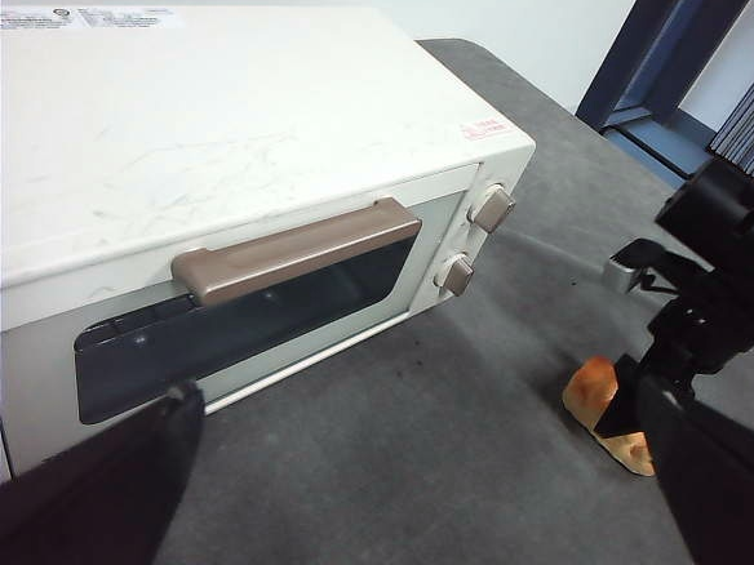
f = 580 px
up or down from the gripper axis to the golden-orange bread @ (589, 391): down
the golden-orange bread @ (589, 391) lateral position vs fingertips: right: 144 mm
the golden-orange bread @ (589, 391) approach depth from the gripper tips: 333 mm
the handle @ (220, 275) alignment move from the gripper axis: left: 92 mm, down: 29 mm
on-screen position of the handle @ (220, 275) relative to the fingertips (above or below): above
